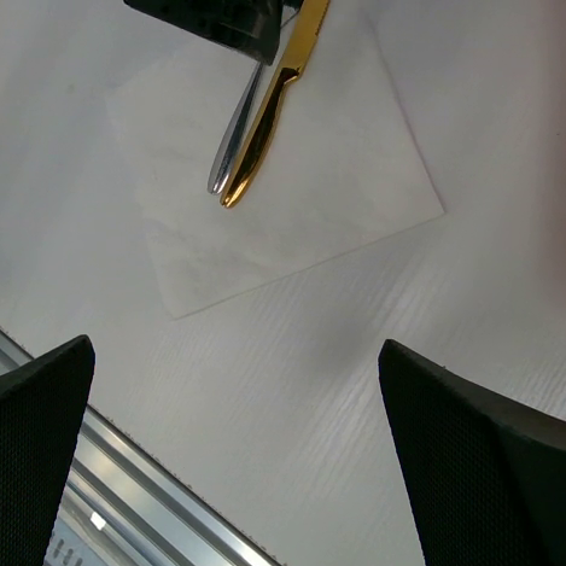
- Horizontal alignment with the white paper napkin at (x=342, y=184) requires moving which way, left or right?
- Right.
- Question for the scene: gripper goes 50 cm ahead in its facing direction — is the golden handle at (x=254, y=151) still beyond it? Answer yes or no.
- No.
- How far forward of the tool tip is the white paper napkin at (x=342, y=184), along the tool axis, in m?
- 0.171 m.
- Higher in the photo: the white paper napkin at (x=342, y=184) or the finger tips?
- The white paper napkin at (x=342, y=184).
